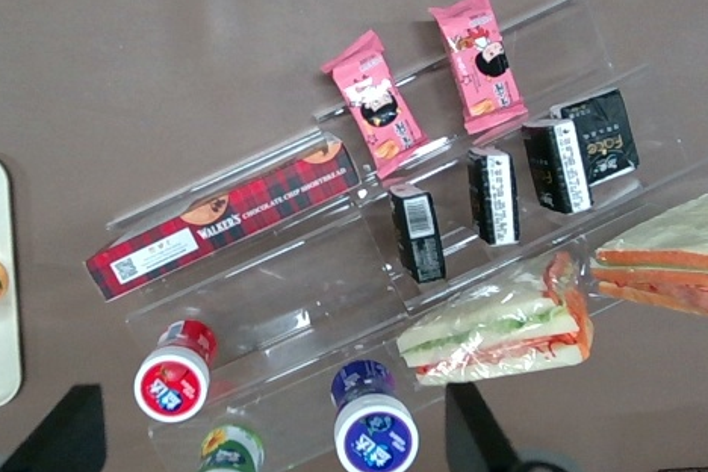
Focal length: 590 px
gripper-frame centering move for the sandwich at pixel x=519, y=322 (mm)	139 to the right, 61 down
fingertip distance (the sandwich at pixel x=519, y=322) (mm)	261
